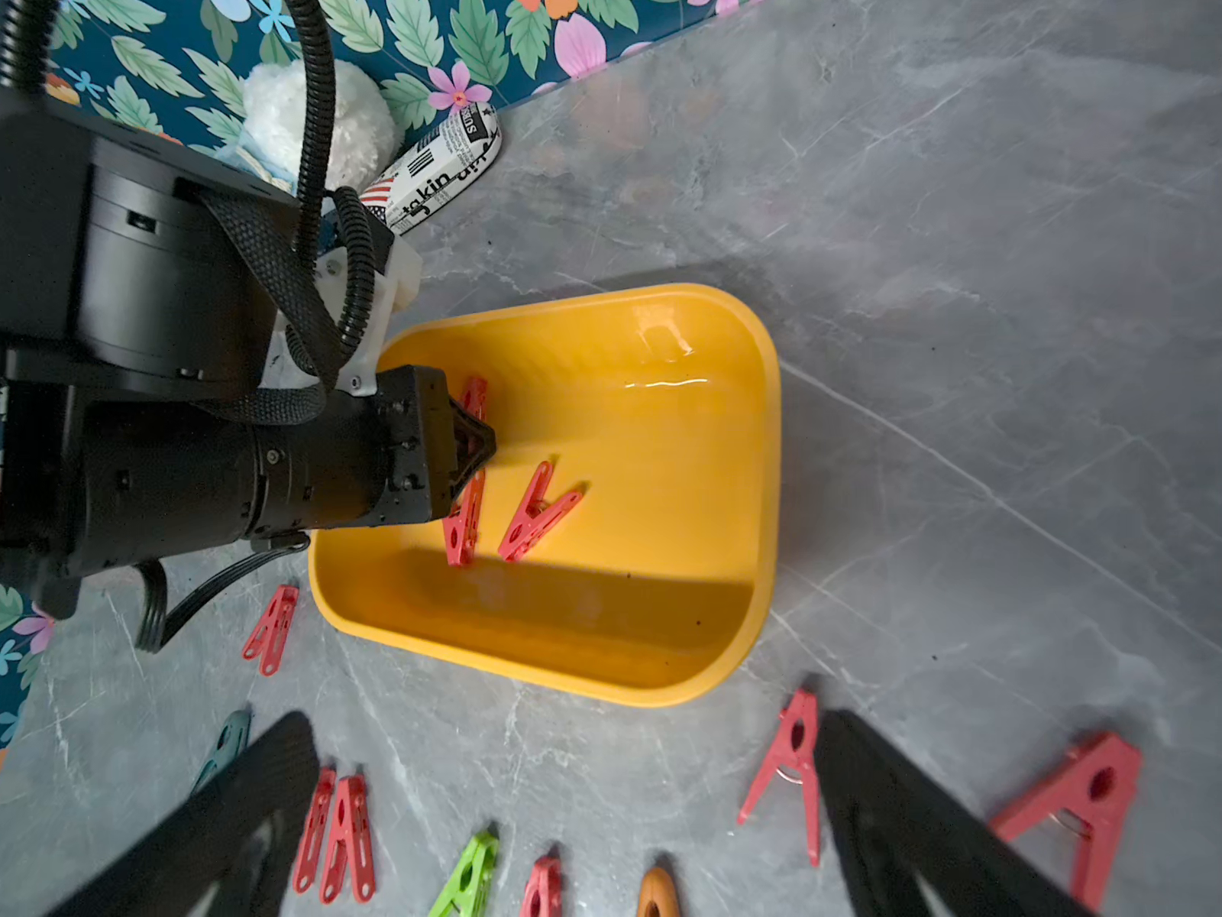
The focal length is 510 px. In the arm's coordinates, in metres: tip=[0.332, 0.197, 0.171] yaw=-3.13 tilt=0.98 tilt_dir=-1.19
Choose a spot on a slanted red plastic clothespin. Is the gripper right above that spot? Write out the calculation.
Slanted red plastic clothespin: at (268, 638)
Spot straight below the gripper: (728, 715)
Offset right in the picture: about -0.305 m
Offset up in the picture: about 0.040 m
Picture right, in the arm's axes = (cos(yaw), sin(yaw)) = (cos(-3.13), sin(-3.13)) = (-1.000, -0.012)
Picture up, in the arm's axes = (-sin(yaw), cos(yaw)) = (0.012, -1.000)
Move = offset right * picture right + offset up * picture up = -0.305 * (-1.000, -0.012) + 0.040 * (0.012, -1.000) = (0.305, -0.036) m
New position = tip + move = (0.332, 0.197) + (0.305, -0.036) = (0.637, 0.161) m
Length of the move = sqrt(0.305^2 + (-0.036)^2) = 0.307 m
Lined up (within 0.02 m)? 0.307 >= 0.02, so no
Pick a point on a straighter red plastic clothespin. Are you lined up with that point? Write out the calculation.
Straighter red plastic clothespin: at (533, 520)
Spot straight below the gripper: (728, 715)
Offset right in the picture: about -0.090 m
Offset up in the picture: about 0.090 m
Picture right, in the arm's axes = (cos(yaw), sin(yaw)) = (cos(-3.13), sin(-3.13)) = (-1.000, -0.012)
Picture up, in the arm's axes = (-sin(yaw), cos(yaw)) = (0.012, -1.000)
Move = offset right * picture right + offset up * picture up = -0.090 * (-1.000, -0.012) + 0.090 * (0.012, -1.000) = (0.091, -0.089) m
New position = tip + move = (0.332, 0.197) + (0.091, -0.089) = (0.423, 0.108) m
Length of the move = sqrt(0.091^2 + (-0.089)^2) = 0.127 m
Lined up (within 0.02 m)? 0.127 >= 0.02, so no
